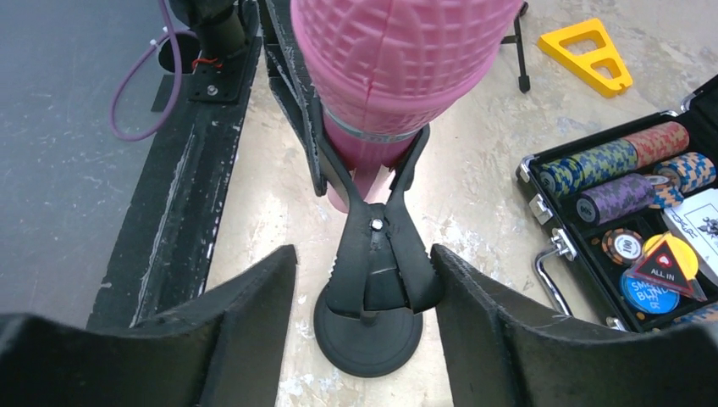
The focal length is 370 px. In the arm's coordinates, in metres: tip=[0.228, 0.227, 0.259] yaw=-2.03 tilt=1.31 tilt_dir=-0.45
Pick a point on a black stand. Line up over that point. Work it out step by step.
Black stand: pixel (367, 345)
Going straight down, the gripper lands at: (361, 273)
Error right in the image ≈ -0.001 m
Error up in the image ≈ 0.006 m, ignoring height (the point only appears below the landing spot because of the viewpoint)
Image right, in the arm's axes = (cos(yaw), sin(yaw)) = (cos(-2.03), sin(-2.03)) = (-0.443, -0.896)
Image up, in the arm's axes = (-sin(yaw), cos(yaw)) = (0.896, -0.443)
Move = error right × image right + error up × image up = -0.001 × (-0.443, -0.896) + 0.006 × (0.896, -0.443) = (0.006, -0.002) m
New position = tip + move = (0.228, 0.227) + (0.006, -0.002) = (0.234, 0.225) m
Length of the move = √(0.006² + (-0.002)²) = 0.006 m
Lined up already (within 0.02 m)? 0.006 < 0.02, so yes
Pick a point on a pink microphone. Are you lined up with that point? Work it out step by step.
Pink microphone: pixel (382, 85)
Going straight down, the gripper lands at: (361, 273)
Error right in the image ≈ 0.008 m
Error up in the image ≈ 0.024 m
Image right, in the arm's axes = (cos(yaw), sin(yaw)) = (cos(-2.03), sin(-2.03)) = (-0.443, -0.896)
Image up, in the arm's axes = (-sin(yaw), cos(yaw)) = (0.896, -0.443)
Move = error right × image right + error up × image up = 0.008 × (-0.443, -0.896) + 0.024 × (0.896, -0.443) = (0.018, -0.018) m
New position = tip + move = (0.228, 0.227) + (0.018, -0.018) = (0.246, 0.209) m
Length of the move = √(0.018² + (-0.018)²) = 0.025 m
Lined up (within 0.02 m)? 0.025 ≥ 0.02, so no
